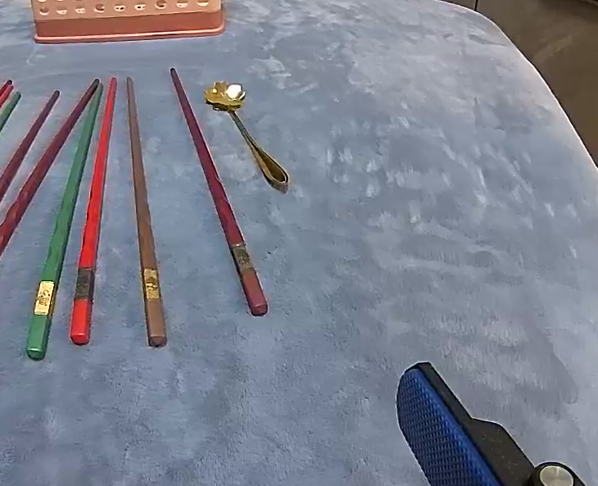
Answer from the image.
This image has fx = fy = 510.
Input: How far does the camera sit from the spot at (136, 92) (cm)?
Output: ~35.2 centimetres.
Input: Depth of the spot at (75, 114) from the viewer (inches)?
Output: ~12.5 inches.
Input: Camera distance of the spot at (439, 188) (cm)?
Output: ~30.2 centimetres.
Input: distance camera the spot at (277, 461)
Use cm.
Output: ~17.7 centimetres.
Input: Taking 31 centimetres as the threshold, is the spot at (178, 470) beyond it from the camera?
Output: Nope.
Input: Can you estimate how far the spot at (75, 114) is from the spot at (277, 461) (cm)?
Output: ~26.5 centimetres.
